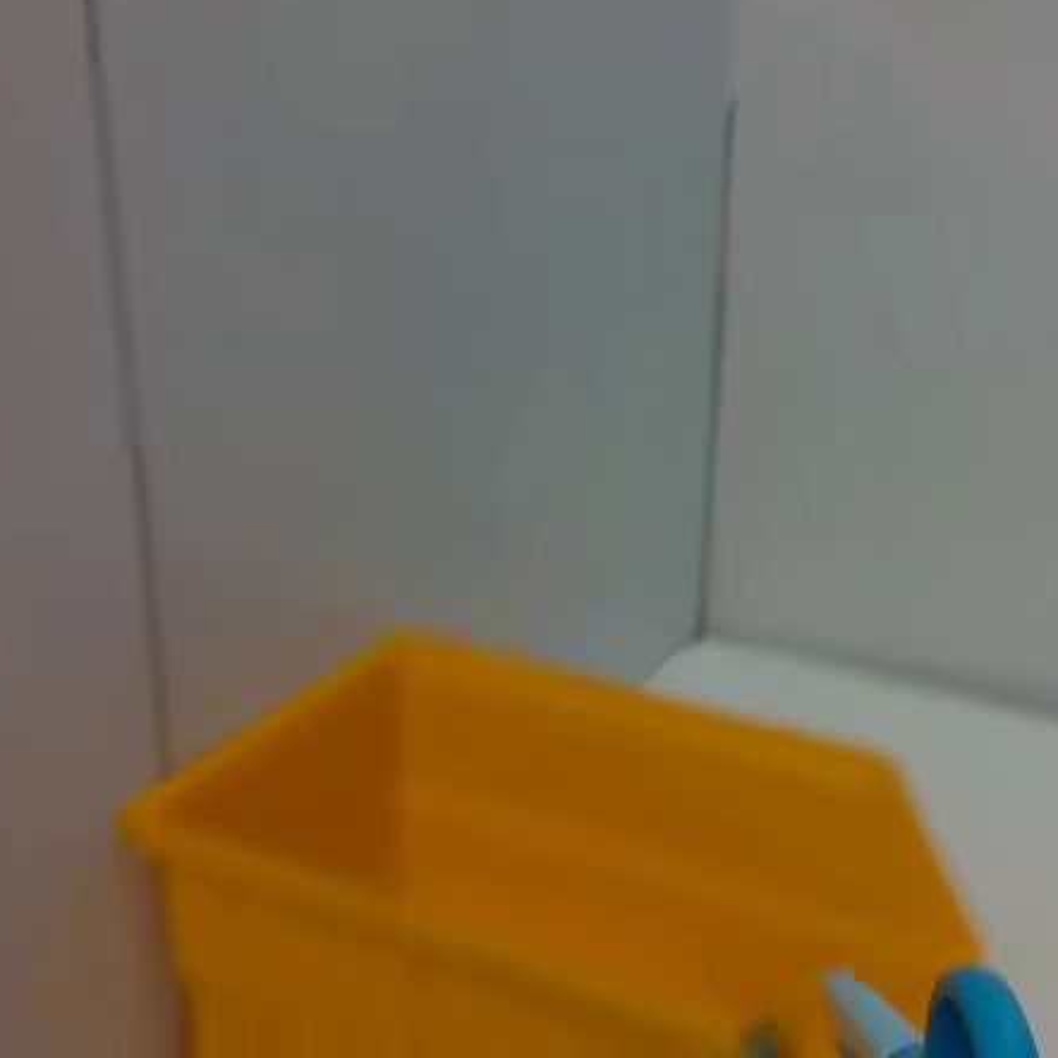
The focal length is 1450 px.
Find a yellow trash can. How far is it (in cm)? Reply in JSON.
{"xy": [530, 870], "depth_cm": 51.3}
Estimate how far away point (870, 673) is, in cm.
76.4
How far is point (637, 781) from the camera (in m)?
0.484
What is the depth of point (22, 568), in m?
0.362
